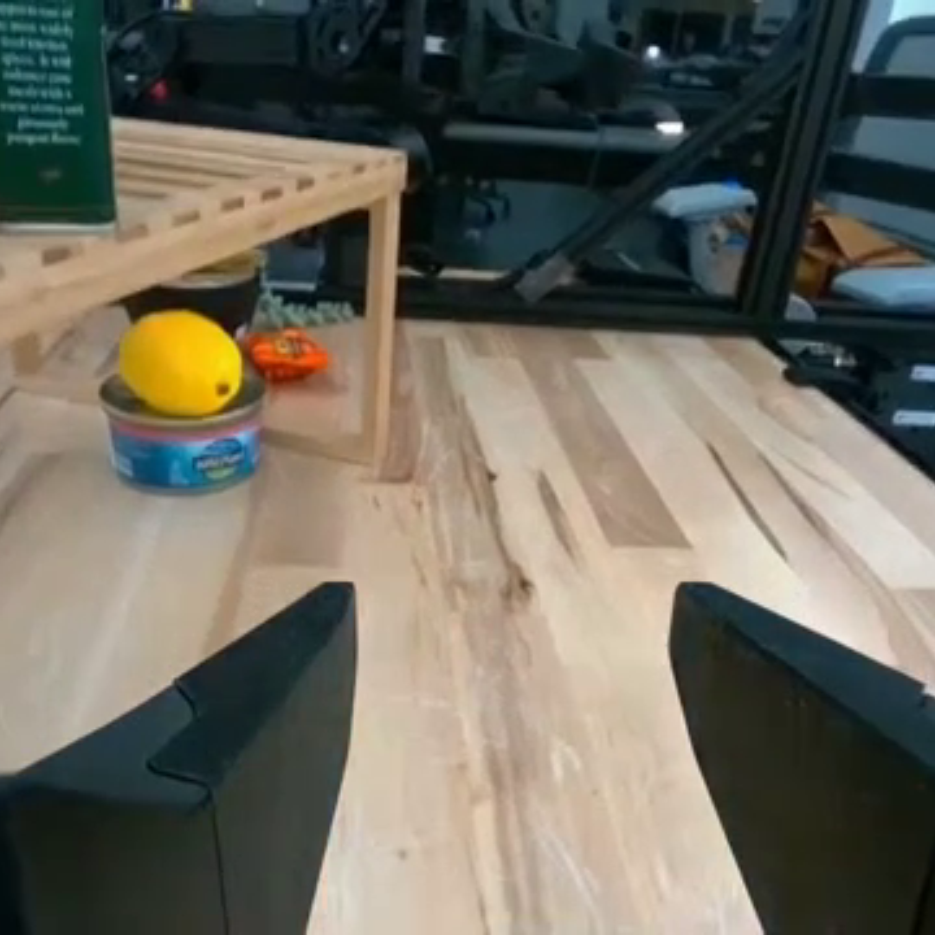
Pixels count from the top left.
distance from fingertips to the can @ (177, 455): 0.340 metres
the lemon @ (183, 359) depth (from camera): 0.406 metres
the lemon @ (183, 359) horizontal side vs hand: left
